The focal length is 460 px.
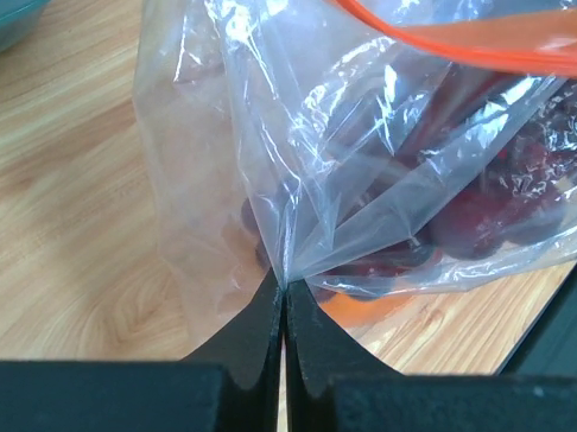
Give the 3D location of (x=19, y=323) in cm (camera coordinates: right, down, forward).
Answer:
(-12.4, 4.9, 21.0)

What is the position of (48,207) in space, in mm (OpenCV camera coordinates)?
(-118, -4, 226)

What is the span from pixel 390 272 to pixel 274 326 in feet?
0.200

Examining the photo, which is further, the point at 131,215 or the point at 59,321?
the point at 131,215

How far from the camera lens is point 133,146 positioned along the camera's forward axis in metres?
0.249

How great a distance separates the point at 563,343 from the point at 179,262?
0.280 m

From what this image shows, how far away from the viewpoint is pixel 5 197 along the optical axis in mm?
220

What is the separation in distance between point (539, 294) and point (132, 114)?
0.998 feet

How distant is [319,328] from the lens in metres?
0.097

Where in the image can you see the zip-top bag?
[220,112]

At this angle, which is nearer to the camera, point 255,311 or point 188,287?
point 255,311

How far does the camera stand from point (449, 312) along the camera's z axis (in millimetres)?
303

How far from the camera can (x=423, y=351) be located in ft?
0.946

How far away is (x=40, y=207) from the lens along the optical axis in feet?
0.737

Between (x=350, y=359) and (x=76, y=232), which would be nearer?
(x=350, y=359)

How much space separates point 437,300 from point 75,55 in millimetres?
261

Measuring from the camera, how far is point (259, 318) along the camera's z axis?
0.337ft

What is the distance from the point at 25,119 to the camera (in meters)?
0.231
